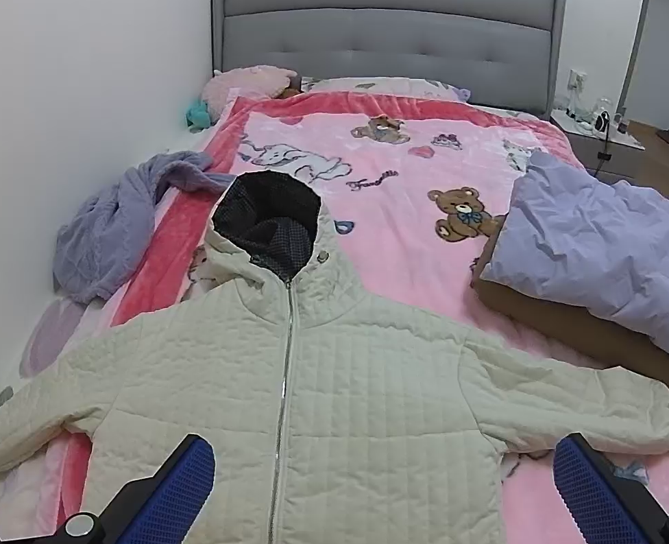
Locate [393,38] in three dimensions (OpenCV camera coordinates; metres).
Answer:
(0.224, -1.021, 1.611)

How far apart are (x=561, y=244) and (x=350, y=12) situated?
1507 mm

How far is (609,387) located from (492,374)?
192 millimetres

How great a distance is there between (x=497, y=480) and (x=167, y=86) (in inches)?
61.43

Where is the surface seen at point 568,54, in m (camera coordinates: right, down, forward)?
(1.101, -1.124, 1.647)

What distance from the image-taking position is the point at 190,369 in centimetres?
57.3

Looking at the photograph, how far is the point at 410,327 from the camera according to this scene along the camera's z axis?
648 mm

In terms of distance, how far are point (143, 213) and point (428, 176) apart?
72.6cm

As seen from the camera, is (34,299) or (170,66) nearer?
(34,299)

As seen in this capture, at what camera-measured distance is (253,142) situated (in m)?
1.29

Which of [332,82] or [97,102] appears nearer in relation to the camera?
[97,102]

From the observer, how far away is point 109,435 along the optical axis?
19.07 inches

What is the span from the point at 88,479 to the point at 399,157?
1.08 meters

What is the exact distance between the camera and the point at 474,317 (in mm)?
700

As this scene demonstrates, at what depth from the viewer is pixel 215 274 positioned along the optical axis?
0.74 metres

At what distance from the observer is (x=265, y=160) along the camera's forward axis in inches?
46.66

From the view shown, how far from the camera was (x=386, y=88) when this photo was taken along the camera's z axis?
152.6 cm

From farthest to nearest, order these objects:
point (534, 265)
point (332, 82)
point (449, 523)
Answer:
point (332, 82) > point (534, 265) > point (449, 523)

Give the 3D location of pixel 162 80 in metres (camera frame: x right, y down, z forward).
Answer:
(-0.628, -0.698, 1.318)

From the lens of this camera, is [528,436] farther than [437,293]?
No

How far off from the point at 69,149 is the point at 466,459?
3.562ft

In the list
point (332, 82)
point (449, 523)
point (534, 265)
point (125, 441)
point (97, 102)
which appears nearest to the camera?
point (449, 523)

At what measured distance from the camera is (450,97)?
151.9 cm
